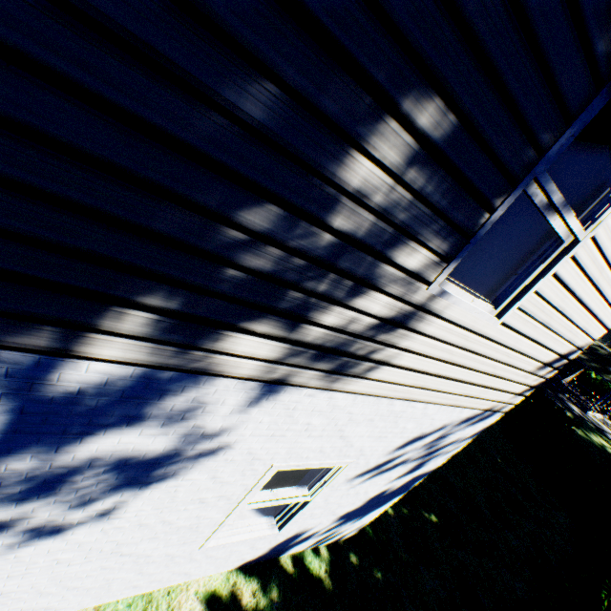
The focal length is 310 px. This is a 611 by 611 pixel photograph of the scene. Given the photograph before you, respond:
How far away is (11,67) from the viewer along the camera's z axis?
77 cm

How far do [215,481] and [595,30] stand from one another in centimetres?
339

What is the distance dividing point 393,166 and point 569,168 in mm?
4290

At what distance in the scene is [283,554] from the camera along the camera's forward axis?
4508mm

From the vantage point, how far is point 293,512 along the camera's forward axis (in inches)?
143

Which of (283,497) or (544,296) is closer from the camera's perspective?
(544,296)

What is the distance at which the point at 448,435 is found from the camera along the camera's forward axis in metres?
3.81

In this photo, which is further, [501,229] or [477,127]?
[501,229]

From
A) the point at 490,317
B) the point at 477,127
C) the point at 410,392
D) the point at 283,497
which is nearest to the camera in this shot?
the point at 477,127

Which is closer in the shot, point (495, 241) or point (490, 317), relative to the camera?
point (490, 317)

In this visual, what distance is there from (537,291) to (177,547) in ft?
13.1

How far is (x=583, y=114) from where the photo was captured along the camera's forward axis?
1.47 meters

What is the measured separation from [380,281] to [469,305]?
87 centimetres

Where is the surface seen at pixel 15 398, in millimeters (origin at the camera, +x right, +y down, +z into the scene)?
(-1287, 413, 1356)

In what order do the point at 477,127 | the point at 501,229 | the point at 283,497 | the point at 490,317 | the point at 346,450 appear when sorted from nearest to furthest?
the point at 477,127, the point at 490,317, the point at 346,450, the point at 283,497, the point at 501,229

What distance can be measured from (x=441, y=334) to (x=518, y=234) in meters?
3.08

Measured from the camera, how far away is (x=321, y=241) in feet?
4.62

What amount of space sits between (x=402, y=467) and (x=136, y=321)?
385 centimetres

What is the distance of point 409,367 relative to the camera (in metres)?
2.41

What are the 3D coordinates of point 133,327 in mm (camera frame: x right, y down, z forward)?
(-759, 99, 1345)

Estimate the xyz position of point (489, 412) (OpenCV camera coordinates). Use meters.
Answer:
(2.30, 1.34, 3.82)

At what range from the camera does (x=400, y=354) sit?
2.25 meters

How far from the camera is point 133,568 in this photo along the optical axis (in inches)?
115
